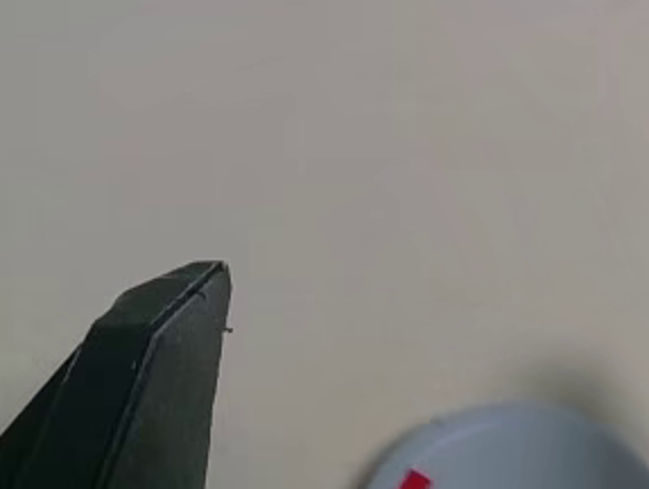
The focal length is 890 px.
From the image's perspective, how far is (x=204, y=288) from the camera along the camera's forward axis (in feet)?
0.388

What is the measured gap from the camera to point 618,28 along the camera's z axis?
0.751 feet

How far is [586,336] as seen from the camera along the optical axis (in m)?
0.166

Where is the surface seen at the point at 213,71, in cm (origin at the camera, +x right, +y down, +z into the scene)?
(-2.8, -4.5, 23.6)

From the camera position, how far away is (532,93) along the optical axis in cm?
21.5

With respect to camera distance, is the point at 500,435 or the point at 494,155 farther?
the point at 494,155

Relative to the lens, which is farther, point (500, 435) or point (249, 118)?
point (249, 118)

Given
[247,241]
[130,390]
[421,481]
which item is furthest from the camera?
[247,241]

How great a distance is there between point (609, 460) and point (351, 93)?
11.3 cm

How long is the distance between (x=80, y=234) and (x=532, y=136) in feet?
0.342

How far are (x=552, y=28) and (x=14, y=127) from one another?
0.140 m

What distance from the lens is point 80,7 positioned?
0.865 feet

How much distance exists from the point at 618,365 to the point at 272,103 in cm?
10.9

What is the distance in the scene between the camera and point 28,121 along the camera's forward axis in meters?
0.230

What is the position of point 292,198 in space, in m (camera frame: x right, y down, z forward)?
(-0.007, -0.010, 0.201)

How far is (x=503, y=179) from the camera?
7.74 inches

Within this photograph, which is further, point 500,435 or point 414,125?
point 414,125

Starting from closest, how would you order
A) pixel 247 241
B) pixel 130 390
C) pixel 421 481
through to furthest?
pixel 130 390 → pixel 421 481 → pixel 247 241

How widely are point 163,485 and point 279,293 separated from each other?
8.6 cm

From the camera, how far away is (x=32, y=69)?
24.6cm

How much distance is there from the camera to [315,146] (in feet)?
0.692

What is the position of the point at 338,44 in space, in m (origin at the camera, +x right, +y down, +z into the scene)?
(0.004, -0.053, 0.237)

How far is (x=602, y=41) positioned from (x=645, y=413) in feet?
0.365
